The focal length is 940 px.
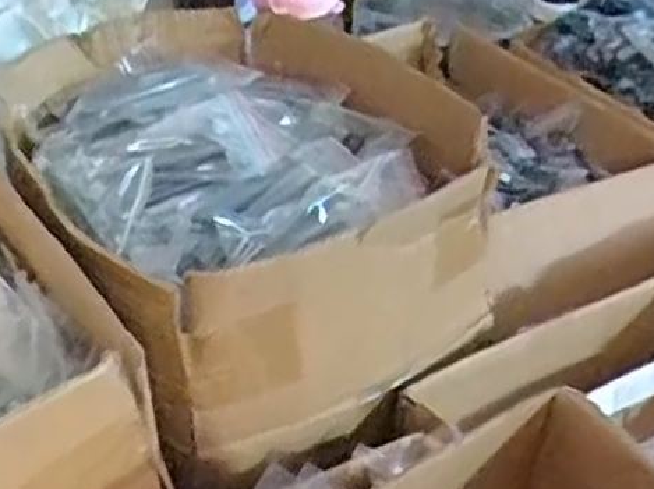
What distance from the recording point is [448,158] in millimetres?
719

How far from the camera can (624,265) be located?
74.8cm

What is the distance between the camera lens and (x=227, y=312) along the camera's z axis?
48.8cm

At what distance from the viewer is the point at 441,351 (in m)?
0.613

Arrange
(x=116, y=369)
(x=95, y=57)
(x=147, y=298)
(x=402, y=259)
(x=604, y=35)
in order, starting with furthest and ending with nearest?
(x=604, y=35) > (x=95, y=57) > (x=402, y=259) > (x=147, y=298) > (x=116, y=369)

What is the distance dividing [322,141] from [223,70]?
12.7 cm

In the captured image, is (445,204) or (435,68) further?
(435,68)

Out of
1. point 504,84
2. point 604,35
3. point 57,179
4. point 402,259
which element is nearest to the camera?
point 402,259

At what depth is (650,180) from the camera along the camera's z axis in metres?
0.788

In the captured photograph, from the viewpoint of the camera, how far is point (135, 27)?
797mm

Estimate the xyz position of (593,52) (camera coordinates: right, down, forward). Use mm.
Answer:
(253, -183, 925)

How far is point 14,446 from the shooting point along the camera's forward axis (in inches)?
15.82

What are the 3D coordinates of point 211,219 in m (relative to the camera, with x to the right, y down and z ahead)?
(-0.070, -0.015, 0.570)

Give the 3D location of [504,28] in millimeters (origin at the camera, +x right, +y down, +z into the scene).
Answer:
(211, -258, 1156)

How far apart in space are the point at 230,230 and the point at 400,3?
30.32 inches

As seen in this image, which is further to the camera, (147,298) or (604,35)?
(604,35)

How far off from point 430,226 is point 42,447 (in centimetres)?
25.8

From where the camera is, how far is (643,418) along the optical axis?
2.136ft

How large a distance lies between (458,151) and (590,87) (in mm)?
252

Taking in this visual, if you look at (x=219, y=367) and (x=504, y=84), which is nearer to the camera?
(x=219, y=367)

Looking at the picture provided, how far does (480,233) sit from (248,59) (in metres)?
0.296

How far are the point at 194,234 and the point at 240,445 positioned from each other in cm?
13.0

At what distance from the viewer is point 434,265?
570 millimetres
